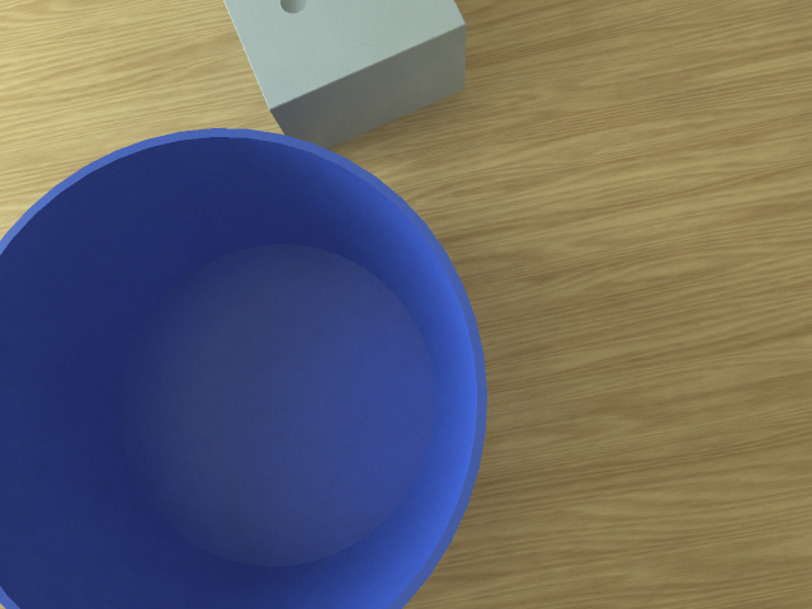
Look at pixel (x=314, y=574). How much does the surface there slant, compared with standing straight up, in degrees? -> 22
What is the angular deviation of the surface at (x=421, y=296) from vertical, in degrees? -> 17
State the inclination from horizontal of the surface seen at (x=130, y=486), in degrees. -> 67
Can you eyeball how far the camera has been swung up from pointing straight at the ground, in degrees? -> 10
